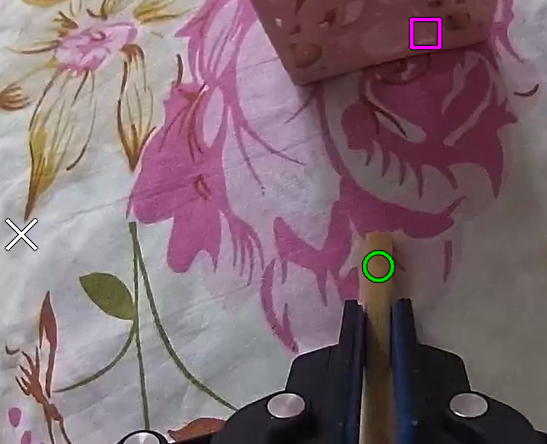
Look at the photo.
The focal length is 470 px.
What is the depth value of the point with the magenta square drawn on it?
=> approximately 5.0 inches
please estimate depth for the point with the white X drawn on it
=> approximately 6.7 inches
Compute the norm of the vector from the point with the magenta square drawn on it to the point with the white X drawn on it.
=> approximately 6.5 inches
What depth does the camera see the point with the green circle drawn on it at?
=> approximately 4.9 inches
